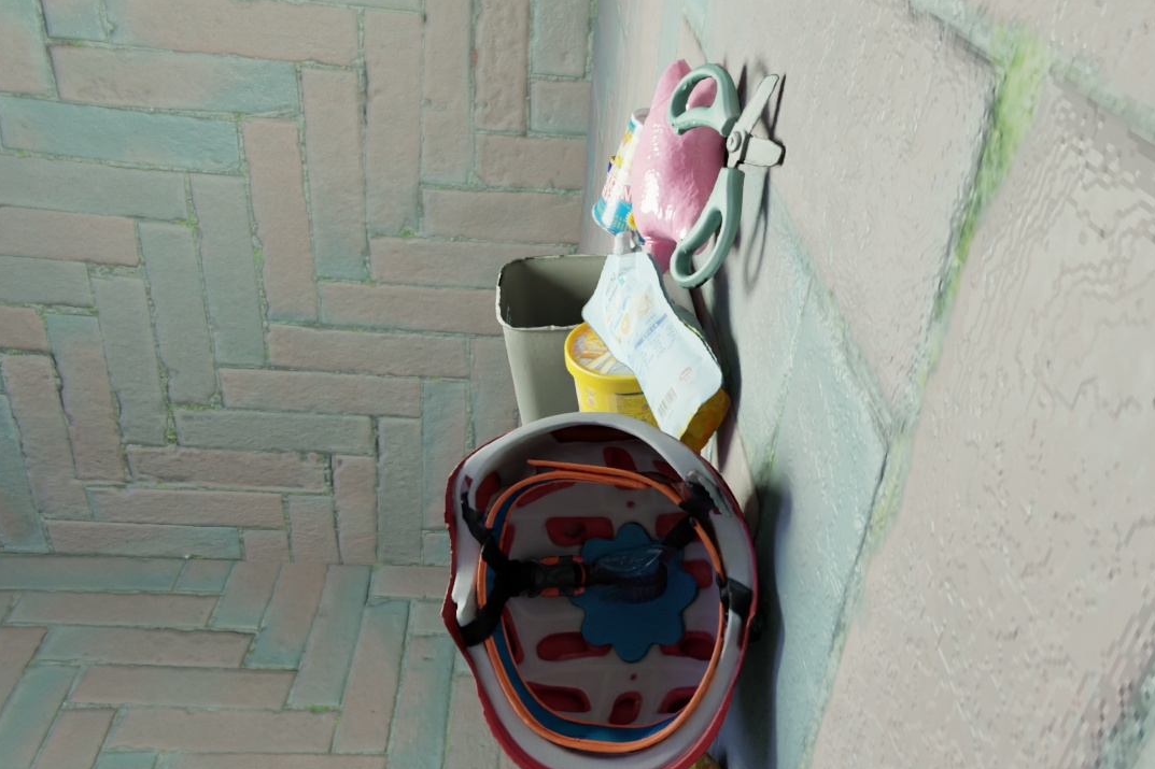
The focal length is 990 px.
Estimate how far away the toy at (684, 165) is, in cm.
84.3
